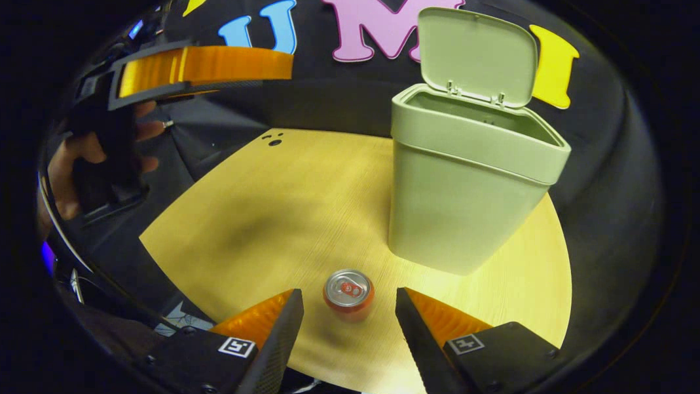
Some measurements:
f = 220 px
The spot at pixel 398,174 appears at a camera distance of 24 centimetres.
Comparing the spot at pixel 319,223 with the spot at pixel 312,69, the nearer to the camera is the spot at pixel 319,223.
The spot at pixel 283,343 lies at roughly 8 centimetres from the camera.
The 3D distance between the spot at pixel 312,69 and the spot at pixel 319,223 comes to 49 centimetres.
